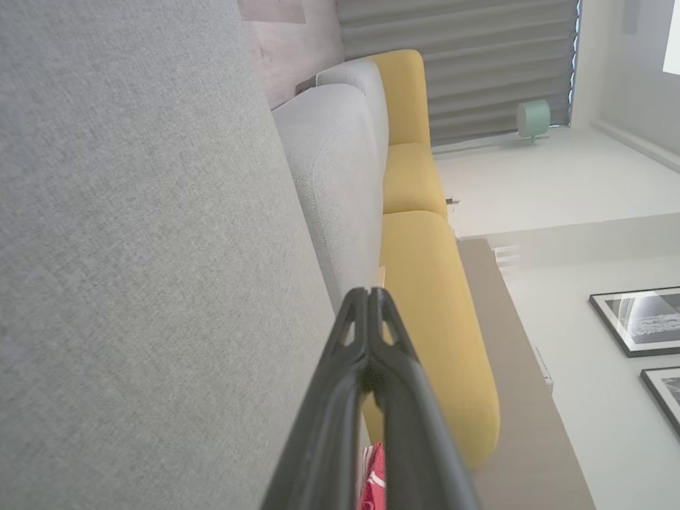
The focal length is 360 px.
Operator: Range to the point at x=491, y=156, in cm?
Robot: 314.6 centimetres.
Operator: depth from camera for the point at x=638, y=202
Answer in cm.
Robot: 197.2 centimetres.
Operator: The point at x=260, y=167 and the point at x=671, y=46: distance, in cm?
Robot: 327.4 centimetres.
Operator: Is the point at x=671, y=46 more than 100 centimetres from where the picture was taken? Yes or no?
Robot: Yes.
